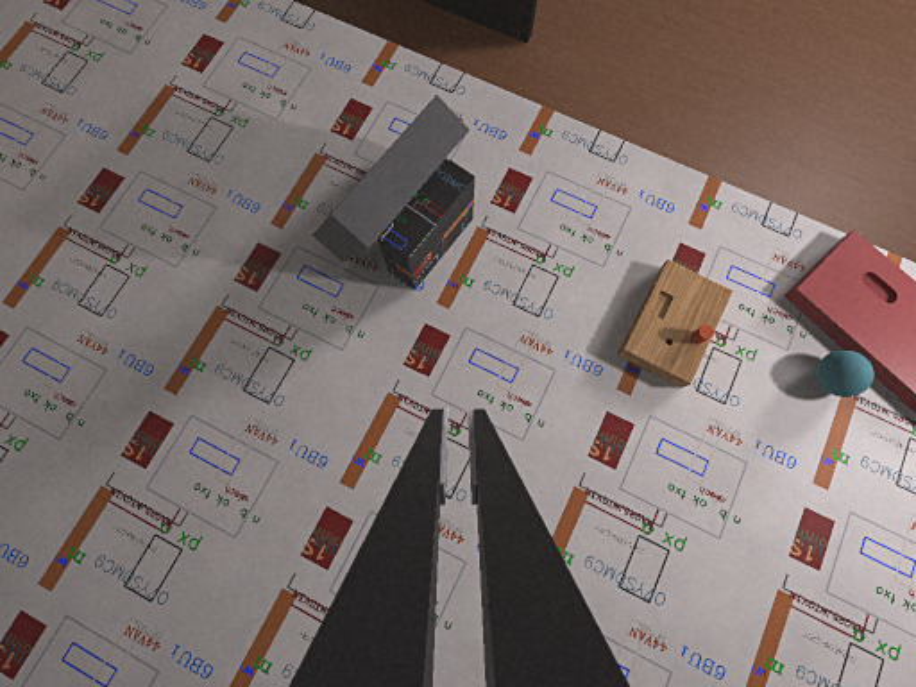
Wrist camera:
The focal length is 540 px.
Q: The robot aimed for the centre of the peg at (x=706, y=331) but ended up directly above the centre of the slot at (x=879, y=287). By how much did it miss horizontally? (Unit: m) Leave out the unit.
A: 0.19
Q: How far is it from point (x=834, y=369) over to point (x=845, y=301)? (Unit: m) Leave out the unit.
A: 0.08
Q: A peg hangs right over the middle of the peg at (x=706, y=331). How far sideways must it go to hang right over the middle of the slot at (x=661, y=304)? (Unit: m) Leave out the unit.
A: 0.04
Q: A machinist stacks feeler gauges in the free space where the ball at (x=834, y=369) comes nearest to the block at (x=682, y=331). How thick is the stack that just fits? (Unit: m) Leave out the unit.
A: 0.10
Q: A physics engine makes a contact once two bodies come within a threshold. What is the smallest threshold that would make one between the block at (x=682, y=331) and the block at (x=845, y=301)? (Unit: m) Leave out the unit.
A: 0.06
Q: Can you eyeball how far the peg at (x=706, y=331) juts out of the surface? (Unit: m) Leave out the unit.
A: 0.02
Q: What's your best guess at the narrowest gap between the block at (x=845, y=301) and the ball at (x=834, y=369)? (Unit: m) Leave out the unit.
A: 0.01
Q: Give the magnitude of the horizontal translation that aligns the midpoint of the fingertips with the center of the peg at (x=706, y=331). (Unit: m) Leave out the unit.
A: 0.25
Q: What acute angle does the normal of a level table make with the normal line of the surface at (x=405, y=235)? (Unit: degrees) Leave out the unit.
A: 0
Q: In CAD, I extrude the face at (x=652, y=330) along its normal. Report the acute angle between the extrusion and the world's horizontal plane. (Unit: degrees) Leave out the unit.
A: 90
